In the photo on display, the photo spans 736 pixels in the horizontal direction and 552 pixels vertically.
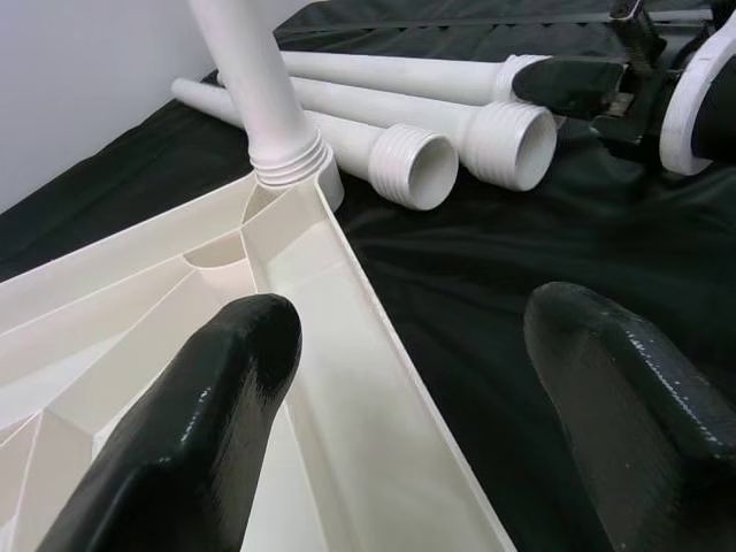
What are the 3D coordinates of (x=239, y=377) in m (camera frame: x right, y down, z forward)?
(-0.019, 0.015, 0.067)

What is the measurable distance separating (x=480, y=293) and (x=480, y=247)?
1.36 inches

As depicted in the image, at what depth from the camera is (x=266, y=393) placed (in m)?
0.08

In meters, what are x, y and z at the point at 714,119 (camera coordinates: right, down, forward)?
(0.149, -0.068, 0.204)

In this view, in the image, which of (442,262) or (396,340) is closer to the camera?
(396,340)

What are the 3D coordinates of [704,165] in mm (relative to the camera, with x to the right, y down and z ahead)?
(163, -54, 230)

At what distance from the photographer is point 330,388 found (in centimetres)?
21.0

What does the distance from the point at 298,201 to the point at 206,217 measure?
0.208ft

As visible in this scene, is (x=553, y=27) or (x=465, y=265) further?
(x=553, y=27)

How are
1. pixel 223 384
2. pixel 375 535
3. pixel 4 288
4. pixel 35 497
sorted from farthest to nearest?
pixel 4 288
pixel 35 497
pixel 375 535
pixel 223 384

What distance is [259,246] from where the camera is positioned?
0.943 ft

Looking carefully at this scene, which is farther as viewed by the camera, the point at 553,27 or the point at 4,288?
the point at 553,27

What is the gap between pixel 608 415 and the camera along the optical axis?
71 mm

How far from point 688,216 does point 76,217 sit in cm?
45.0

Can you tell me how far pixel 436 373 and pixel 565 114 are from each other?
171mm

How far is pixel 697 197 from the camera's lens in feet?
0.81

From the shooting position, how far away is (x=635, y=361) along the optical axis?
0.07 meters

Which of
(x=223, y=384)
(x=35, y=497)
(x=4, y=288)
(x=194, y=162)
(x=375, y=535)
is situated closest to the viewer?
(x=223, y=384)

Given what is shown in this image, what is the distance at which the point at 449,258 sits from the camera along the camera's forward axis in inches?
10.66

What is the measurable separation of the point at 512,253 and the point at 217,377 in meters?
0.22

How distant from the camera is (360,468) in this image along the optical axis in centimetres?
18.2

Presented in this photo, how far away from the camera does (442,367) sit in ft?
0.72

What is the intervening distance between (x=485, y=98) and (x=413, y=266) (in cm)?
13.0
